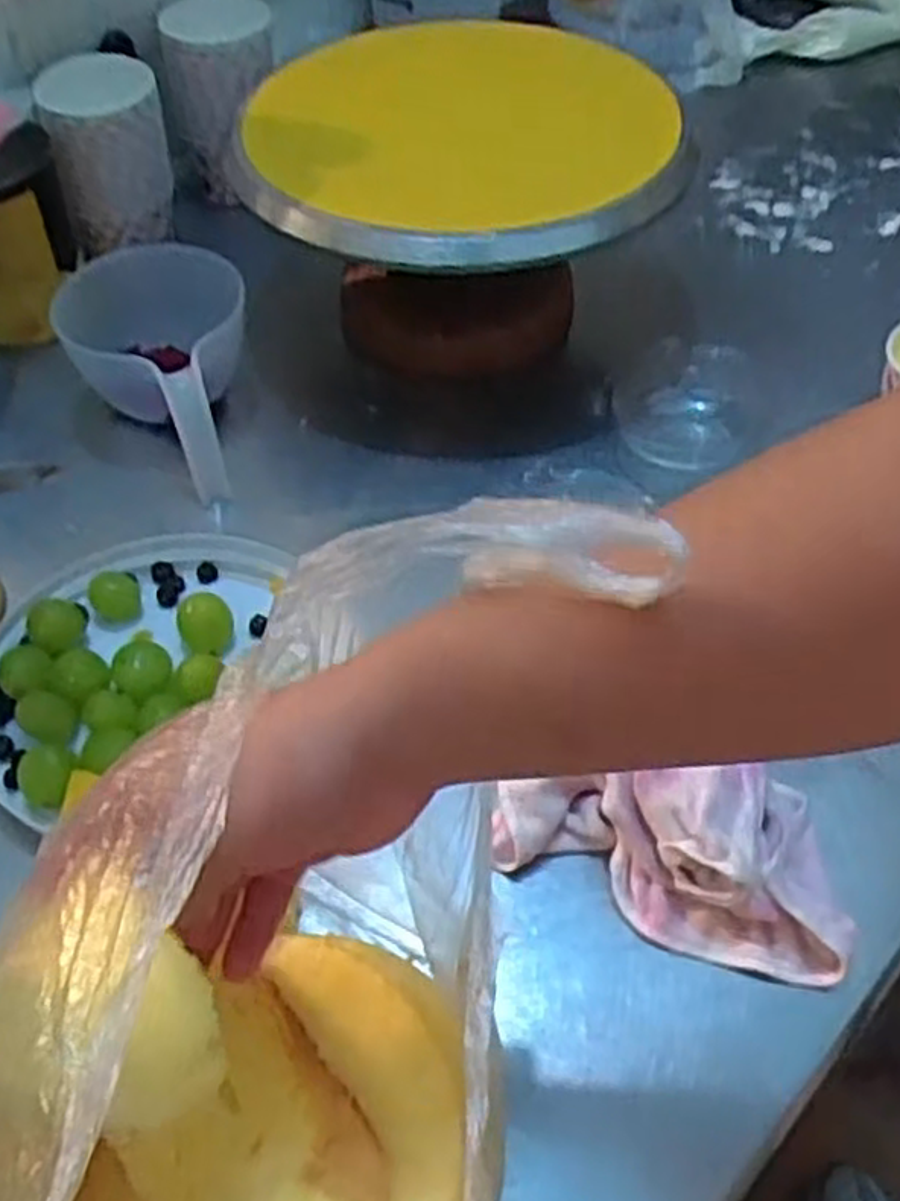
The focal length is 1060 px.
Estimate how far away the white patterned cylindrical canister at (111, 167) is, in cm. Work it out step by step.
Edges: (86, 53), (128, 246)
Actual size: about 14.0 cm
Size in the image = sqrt((128 - 86)^2 + (246 - 53)^2) = 198 px
Distance from the camera = focal length * actual size / size in the image = 1060 * 14.0 / 198 = 74.9 cm
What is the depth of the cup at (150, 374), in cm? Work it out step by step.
Edges: (206, 249), (206, 508)
Actual size: about 16.8 cm
Size in the image = 508 - 249 = 259 px
Distance from the camera = focal length * actual size / size in the image = 1060 * 16.8 / 259 = 68.8 cm
